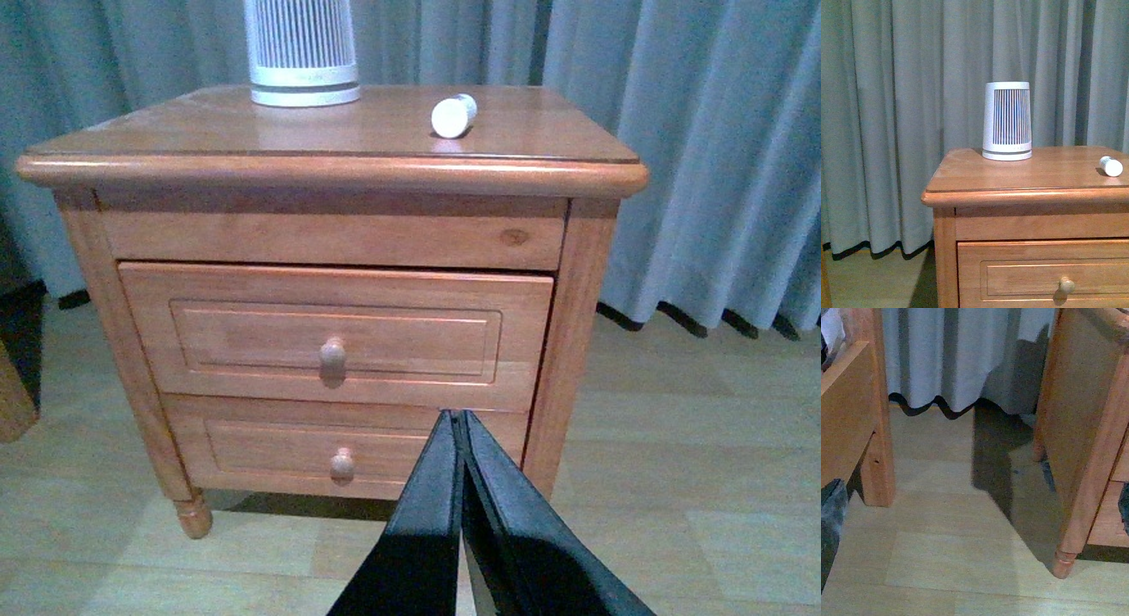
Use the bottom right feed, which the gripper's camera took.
Question: Report the depth value at the nightstand @ (1107, 382).
Answer: around 430mm

Question: Do we move right or left to line up with the nightstand @ (1107, 382)?
Answer: right

